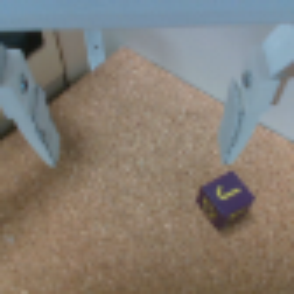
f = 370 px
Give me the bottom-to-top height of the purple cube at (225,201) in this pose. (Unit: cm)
3.4
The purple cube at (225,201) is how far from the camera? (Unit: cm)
32.6
